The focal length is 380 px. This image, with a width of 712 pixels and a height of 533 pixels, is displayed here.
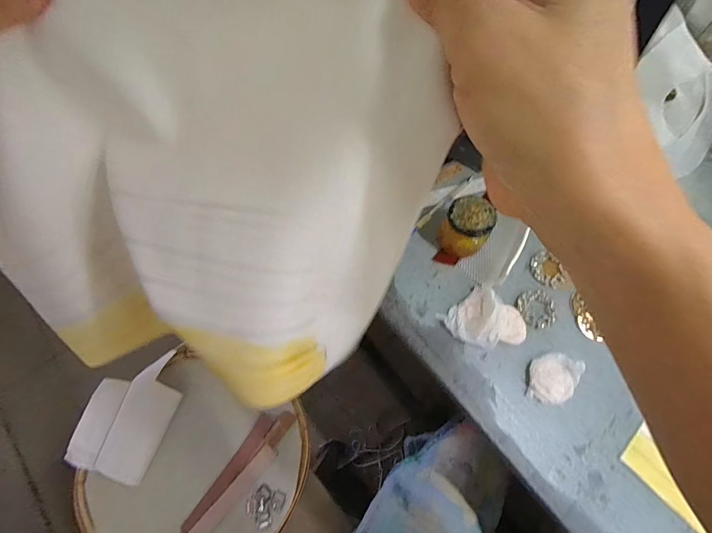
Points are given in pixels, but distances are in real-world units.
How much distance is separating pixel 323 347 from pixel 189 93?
17.7 cm

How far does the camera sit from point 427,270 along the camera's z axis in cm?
50.7

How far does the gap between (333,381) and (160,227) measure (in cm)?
95.0

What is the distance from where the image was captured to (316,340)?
24.4 cm

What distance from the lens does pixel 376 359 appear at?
44.24 inches

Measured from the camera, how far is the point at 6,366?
968mm

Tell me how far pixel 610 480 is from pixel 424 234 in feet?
1.147

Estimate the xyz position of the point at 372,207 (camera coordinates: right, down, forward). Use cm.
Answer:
(0.8, -2.8, 17.9)

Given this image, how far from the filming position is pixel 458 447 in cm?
59.5

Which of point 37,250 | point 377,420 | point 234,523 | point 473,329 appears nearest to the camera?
point 37,250

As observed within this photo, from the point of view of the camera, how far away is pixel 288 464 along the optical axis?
1.973ft

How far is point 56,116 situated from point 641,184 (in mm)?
352

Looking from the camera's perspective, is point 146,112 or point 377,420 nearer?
point 146,112

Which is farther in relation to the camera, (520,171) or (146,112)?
(146,112)

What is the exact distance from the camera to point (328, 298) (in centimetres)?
21.3

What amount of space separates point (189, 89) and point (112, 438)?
0.607 m

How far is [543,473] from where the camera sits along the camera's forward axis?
40.8 cm

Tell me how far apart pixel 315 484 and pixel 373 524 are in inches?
5.05

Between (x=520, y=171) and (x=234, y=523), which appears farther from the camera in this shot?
(x=234, y=523)

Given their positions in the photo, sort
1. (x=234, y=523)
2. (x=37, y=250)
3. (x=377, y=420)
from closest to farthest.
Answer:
(x=37, y=250)
(x=234, y=523)
(x=377, y=420)

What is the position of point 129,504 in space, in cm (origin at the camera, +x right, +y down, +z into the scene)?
(-34.8, 36.5, 57.6)

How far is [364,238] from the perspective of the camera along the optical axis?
0.614ft

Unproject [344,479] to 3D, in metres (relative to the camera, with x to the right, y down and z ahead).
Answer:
(-0.032, 0.575, 1.015)
